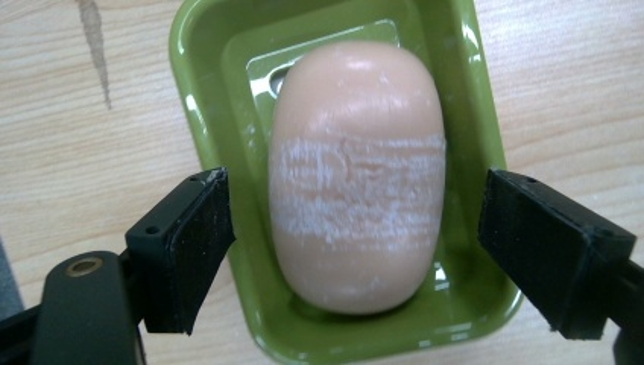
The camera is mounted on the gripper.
<question>Depth difference? point (87, 70) vs. point (214, 122). In cm, please. Format: JSON</question>
<answer>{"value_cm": 2.7}</answer>
<question>Taking depth into account, what's the distance between point (87, 70) and point (176, 102) in cm? Format: JSON</question>
<answer>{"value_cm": 4.3}</answer>
<question>What distance is the dish @ (205, 114) from the camera at in cm? Format: JSON</question>
<answer>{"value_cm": 11.1}</answer>
<question>How far into the scene is the soap @ (357, 178), counting from the camera in cm? Format: JSON</question>
<answer>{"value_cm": 8.5}</answer>
<question>Which one is closer up, point (327, 221) or point (32, 219)? Format: JSON</question>
<answer>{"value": "point (327, 221)"}</answer>
<question>Can you measure the dish @ (205, 114) to the soap @ (357, 178) in cm? Format: JSON</question>
<answer>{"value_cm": 5.9}</answer>
<question>Estimate the camera's range to point (176, 102). In cm, please. Format: JSON</question>
<answer>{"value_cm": 14.1}</answer>
